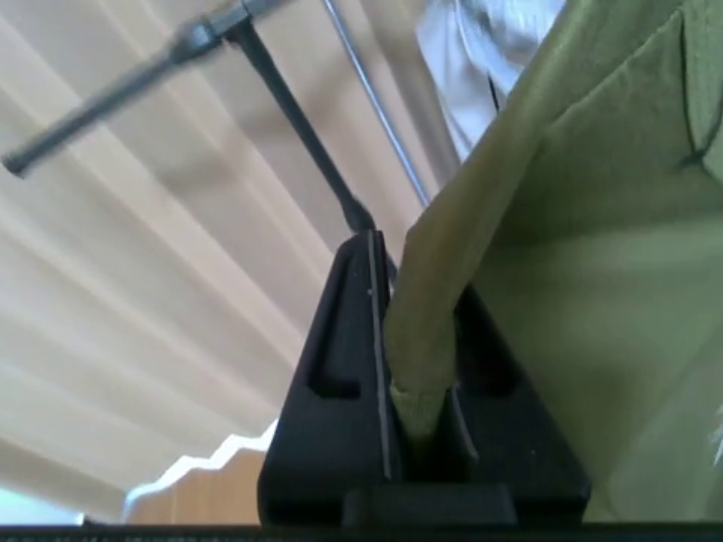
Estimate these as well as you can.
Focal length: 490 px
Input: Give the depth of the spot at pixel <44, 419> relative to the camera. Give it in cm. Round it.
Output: 127 cm
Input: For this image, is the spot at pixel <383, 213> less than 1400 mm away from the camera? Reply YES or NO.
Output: YES
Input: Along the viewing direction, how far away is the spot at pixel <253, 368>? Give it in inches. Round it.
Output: 51 in
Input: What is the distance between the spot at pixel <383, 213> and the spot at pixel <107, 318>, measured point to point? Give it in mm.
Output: 637 mm
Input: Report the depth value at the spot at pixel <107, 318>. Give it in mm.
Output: 1053 mm
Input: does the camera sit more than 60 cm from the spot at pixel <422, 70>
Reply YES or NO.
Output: YES
